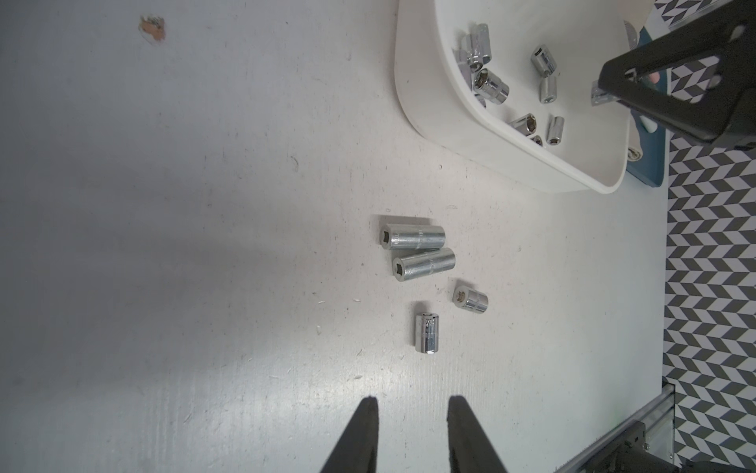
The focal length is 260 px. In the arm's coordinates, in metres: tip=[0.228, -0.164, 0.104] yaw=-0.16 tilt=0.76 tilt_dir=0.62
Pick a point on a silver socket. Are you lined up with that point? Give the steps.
Silver socket: pixel (413, 267)
Where the gripper would land, going straight down: (318, 339)
Offset right in the image ≈ 0.061 m
Offset up in the image ≈ 0.042 m
Image right, in the arm's axes = (cos(yaw), sin(yaw)) = (cos(-0.16), sin(-0.16)) = (0.987, -0.159)
Image up, in the arm's axes = (-sin(yaw), cos(yaw)) = (0.159, 0.987)
Move = offset right × image right + offset up × image up = 0.061 × (0.987, -0.159) + 0.042 × (0.159, 0.987) = (0.067, 0.032) m
New position = tip + move = (0.228, -0.164) + (0.067, 0.032) = (0.295, -0.132) m
Distance to move = √(0.067² + 0.032²) = 0.074 m
Lined up (within 0.02 m)? 0.074 ≥ 0.02, so no
